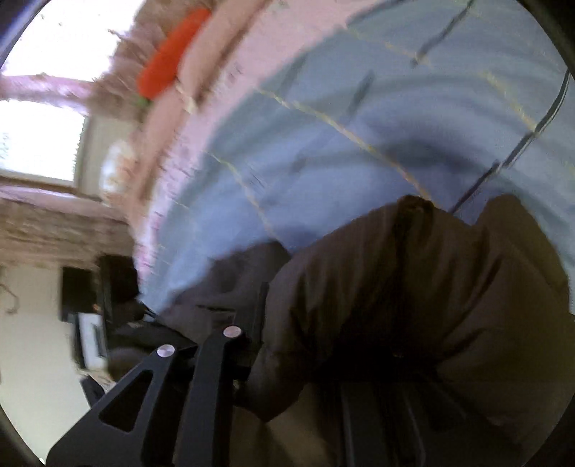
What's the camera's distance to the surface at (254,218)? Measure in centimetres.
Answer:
Its depth is about 25.4 centimetres.
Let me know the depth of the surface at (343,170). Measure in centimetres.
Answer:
The depth is 17.8 centimetres.
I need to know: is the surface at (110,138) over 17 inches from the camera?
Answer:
yes
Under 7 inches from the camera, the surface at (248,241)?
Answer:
no
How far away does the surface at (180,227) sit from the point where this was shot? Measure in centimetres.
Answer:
The depth is 40.7 centimetres.
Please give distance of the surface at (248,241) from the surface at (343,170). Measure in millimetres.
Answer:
Around 135 millimetres.
